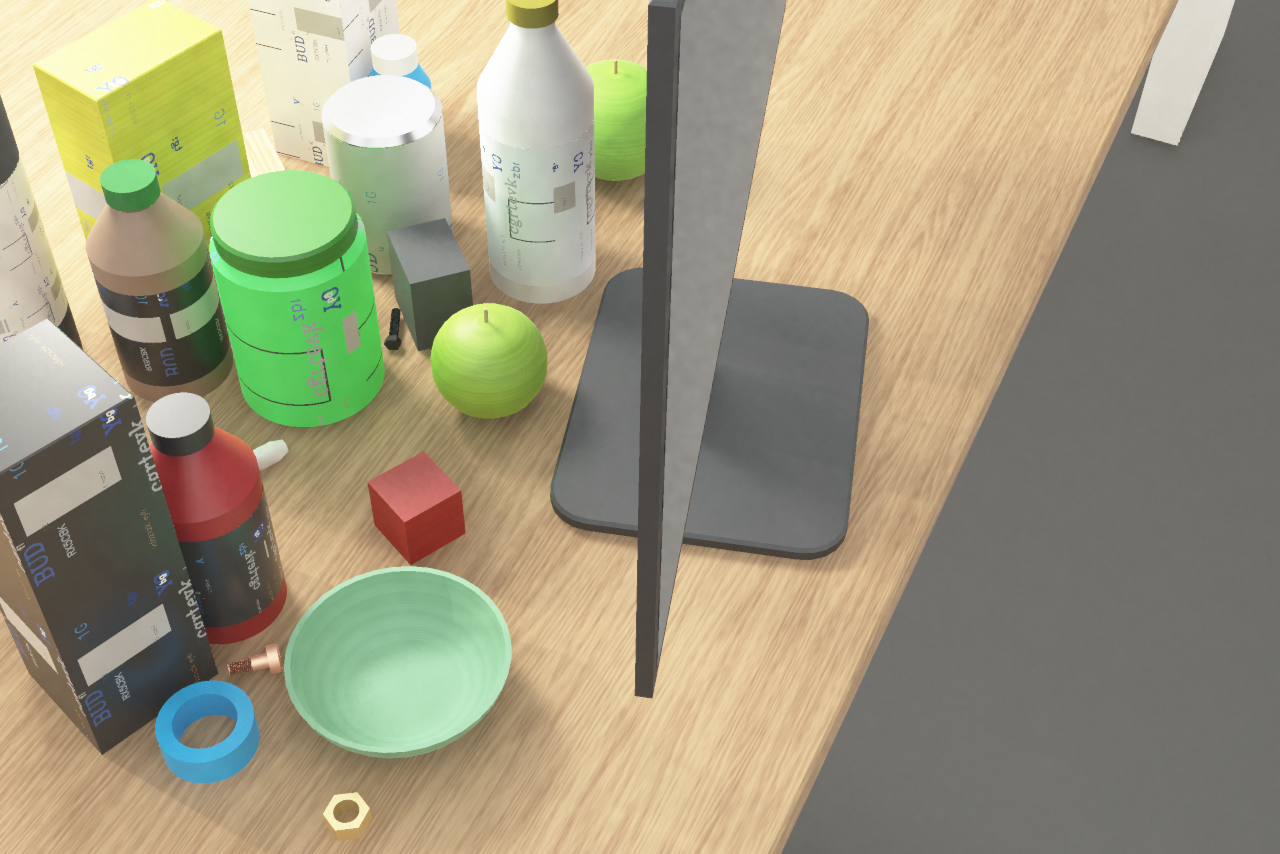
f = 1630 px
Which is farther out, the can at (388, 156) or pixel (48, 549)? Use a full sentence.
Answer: Depth comparison of the can at (388, 156) and pixel (48, 549): the farther is the can at (388, 156).
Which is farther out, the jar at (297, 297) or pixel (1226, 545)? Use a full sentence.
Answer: Depth comparison of the jar at (297, 297) and pixel (1226, 545): the farther is pixel (1226, 545).
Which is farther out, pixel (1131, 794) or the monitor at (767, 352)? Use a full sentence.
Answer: Depth comparison of pixel (1131, 794) and the monitor at (767, 352): the farther is pixel (1131, 794).
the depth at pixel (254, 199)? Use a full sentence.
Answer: Pixel (254, 199) appears at a camera distance of 0.904 m.
